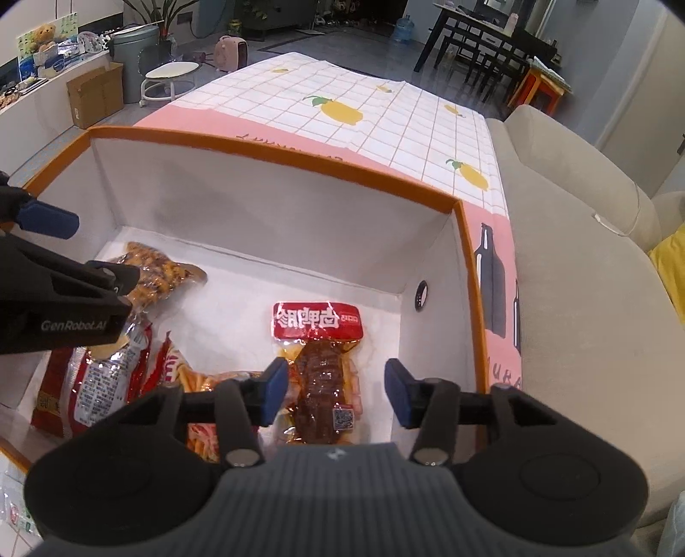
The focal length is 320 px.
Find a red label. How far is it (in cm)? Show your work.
Position in the image: (296, 320)
Edges: (272, 320), (361, 322)
Size in the image = sqrt((361 - 272)^2 + (322 - 320)^2) = 89 px
Actual size ≈ 6.6 cm
Distance = focal length * actual size / size in the image = 320 * 6.6 / 89 = 23.7 cm
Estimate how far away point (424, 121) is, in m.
0.557
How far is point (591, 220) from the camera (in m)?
0.507
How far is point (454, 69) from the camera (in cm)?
297.9
